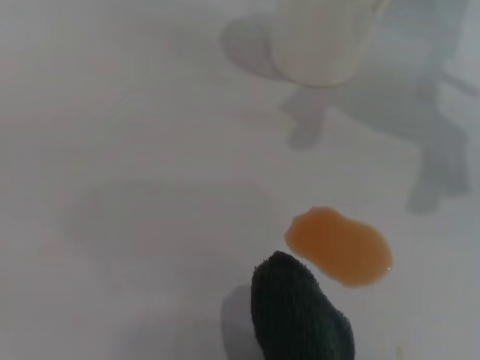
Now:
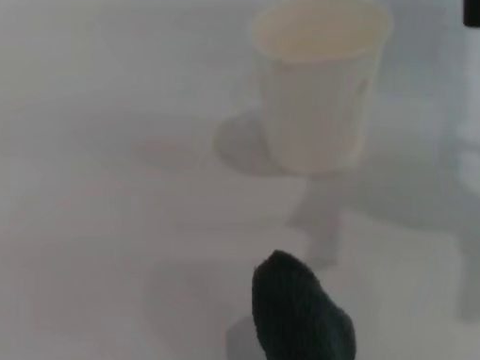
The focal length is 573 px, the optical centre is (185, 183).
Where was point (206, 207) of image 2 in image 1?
[205, 94]
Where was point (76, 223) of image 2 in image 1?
[80, 84]
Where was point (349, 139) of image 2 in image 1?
[350, 57]
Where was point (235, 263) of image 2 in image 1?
[226, 146]
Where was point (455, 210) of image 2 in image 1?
[428, 139]
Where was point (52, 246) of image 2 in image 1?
[55, 99]
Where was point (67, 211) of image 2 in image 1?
[72, 71]
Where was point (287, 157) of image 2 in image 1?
[288, 63]
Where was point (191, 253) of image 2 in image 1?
[187, 130]
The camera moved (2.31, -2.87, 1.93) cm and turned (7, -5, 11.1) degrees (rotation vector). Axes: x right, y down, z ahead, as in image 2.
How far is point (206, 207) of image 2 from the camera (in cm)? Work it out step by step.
In image 1: (205, 94)
Lens distortion: small
Without the rotation = (205, 94) rotated by (-7, 5, -11.1) degrees = (244, 157)
Shift in y = 157 - 207 = -50 px
Pixels from centre = 157 - 183 = -26 px
Depth = (focal length * move down - pixels from centre * move ahead) / shift = (573 * (-2.87) - (-26) * 1.93) / (-50) = (-1644.51 - (-50.18)) / (-50) = -1594.33 / (-50) = 31.9 cm
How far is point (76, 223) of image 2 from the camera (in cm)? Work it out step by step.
In image 1: (80, 84)
Lens distortion: small
Without the rotation = (80, 84) rotated by (-7, 5, -11.1) degrees = (122, 172)
Shift in y = 172 - 223 = -51 px
Pixels from centre = 172 - 183 = -11 px
Depth = (focal length * move down - pixels from centre * move ahead) / shift = (573 * (-2.87) - (-11) * 1.93) / (-51) = (-1644.51 - (-21.23)) / (-51) = -1623.28 / (-51) = 31.8 cm
